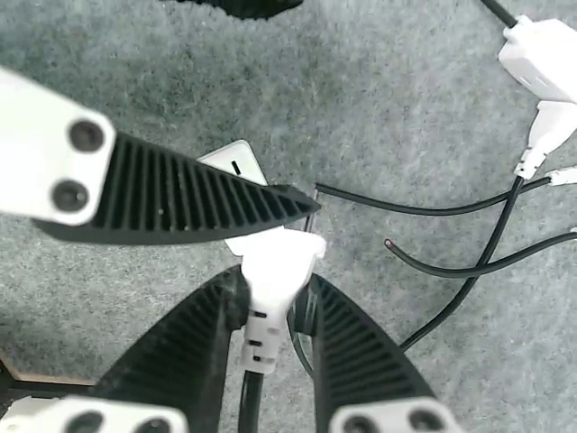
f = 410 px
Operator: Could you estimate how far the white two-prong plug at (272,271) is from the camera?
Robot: 11.0 centimetres.
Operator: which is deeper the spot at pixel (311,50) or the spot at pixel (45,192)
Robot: The spot at pixel (311,50).
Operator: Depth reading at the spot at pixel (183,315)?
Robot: 9.9 centimetres.
